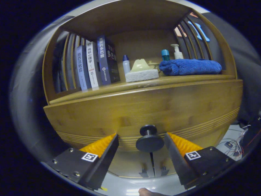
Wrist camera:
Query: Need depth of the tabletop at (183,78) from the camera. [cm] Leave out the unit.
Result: 12.1
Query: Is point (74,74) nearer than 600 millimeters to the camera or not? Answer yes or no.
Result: yes
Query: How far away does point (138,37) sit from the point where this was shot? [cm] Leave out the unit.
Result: 41.6
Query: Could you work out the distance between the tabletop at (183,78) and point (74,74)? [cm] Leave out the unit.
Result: 38.7
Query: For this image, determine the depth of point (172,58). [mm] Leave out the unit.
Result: 421
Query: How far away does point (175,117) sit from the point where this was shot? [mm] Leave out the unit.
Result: 128
